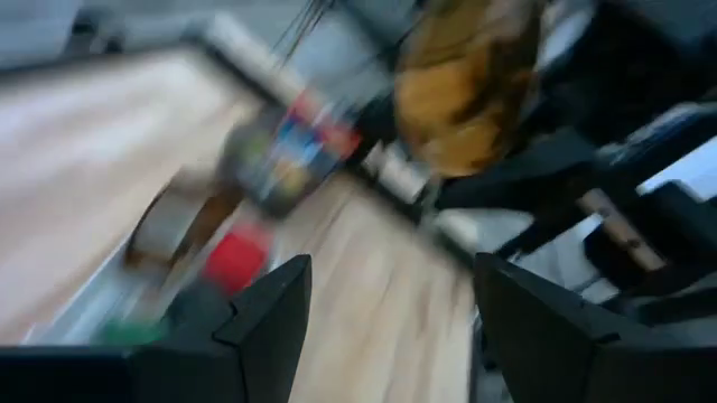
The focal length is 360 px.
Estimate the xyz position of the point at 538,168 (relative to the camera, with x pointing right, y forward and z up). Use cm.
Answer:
(8.7, 17.7, 1.8)

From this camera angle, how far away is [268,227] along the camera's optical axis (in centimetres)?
51.4

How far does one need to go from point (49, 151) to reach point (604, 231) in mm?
521

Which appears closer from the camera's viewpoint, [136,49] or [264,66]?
[136,49]

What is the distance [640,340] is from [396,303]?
1.742 ft

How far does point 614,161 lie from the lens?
18.5 centimetres

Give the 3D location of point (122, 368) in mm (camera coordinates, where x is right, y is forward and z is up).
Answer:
(-24, 36, -16)

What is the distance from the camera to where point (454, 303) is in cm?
66.0

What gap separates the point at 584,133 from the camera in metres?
0.19

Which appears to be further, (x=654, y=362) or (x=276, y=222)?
(x=276, y=222)

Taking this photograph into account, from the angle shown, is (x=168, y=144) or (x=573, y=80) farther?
(x=168, y=144)

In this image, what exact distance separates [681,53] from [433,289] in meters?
0.55

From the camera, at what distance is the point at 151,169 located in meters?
0.46

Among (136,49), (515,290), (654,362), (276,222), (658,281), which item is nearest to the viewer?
(654,362)

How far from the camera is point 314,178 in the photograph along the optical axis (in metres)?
0.55

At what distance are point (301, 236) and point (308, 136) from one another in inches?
5.87

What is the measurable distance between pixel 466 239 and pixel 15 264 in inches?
28.68

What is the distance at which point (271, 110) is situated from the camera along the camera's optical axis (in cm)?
55.1

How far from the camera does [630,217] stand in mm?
176

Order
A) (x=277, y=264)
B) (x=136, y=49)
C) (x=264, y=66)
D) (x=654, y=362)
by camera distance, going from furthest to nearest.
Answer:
(x=264, y=66), (x=136, y=49), (x=277, y=264), (x=654, y=362)

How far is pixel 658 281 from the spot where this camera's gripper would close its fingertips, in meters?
0.15

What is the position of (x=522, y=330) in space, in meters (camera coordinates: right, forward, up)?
(0.036, 0.080, -0.028)

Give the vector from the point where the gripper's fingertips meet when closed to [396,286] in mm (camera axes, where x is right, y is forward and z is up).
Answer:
(46, 487, -114)

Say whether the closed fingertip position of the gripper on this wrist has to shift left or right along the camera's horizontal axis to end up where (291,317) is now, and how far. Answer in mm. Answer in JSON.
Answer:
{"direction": "left", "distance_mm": 26}

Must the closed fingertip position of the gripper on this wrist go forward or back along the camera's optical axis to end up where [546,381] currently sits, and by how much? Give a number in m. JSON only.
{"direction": "back", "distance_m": 0.037}

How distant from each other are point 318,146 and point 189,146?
0.607ft

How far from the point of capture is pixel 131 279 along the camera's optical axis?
0.35m
